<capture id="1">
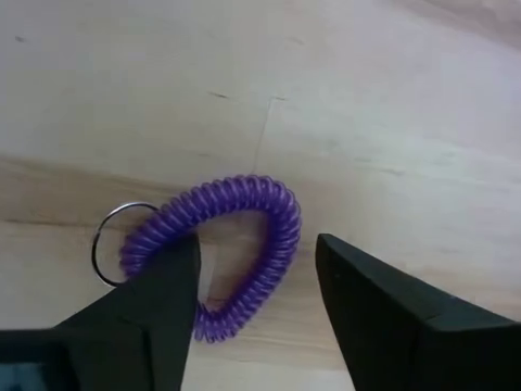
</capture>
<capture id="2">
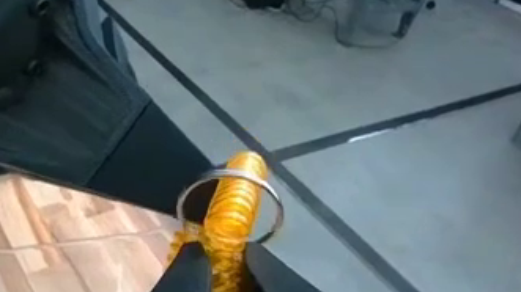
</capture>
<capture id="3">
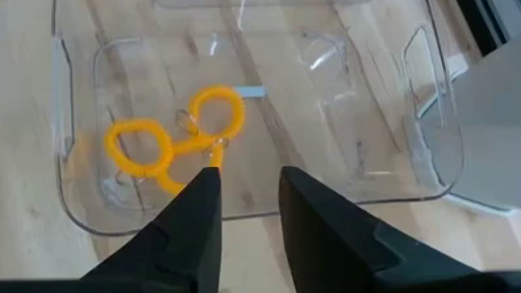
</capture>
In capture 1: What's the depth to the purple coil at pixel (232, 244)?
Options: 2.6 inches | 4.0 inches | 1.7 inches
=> 4.0 inches
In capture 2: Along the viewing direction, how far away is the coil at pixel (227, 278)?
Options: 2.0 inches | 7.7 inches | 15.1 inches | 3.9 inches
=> 3.9 inches
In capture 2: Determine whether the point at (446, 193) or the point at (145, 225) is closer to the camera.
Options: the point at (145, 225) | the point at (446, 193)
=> the point at (145, 225)
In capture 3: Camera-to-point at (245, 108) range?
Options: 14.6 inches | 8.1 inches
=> 14.6 inches
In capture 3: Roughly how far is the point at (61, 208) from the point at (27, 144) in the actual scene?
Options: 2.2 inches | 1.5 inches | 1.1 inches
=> 2.2 inches
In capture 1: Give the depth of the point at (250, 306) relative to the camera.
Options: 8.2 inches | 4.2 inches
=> 4.2 inches
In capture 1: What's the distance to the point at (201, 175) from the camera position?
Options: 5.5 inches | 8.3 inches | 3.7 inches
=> 3.7 inches
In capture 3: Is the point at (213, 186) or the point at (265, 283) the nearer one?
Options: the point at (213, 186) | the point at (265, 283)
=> the point at (213, 186)
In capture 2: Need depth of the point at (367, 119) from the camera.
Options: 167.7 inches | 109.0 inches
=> 109.0 inches
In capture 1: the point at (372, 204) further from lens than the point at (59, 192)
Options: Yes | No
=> Yes
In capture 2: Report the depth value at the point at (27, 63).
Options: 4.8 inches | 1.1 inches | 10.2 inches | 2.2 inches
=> 4.8 inches
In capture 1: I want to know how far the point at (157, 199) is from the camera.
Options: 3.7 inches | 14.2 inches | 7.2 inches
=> 3.7 inches
